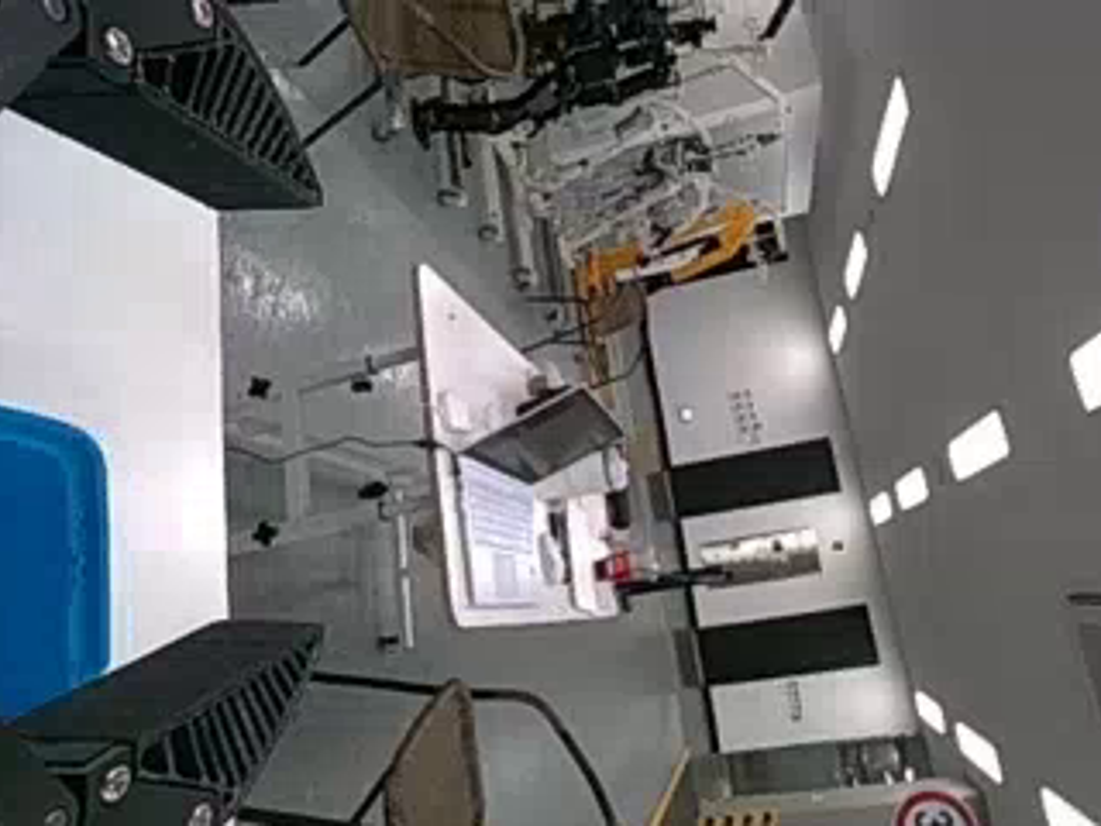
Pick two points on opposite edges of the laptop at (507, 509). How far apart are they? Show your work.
Physical span ≈ 33.6 cm
Edges: (471, 578), (571, 389)
Apparent span = √((571 − 471)² + (578 − 389)²) = 214 px
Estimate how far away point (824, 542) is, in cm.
926.2
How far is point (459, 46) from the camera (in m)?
1.92
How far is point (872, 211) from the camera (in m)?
6.54
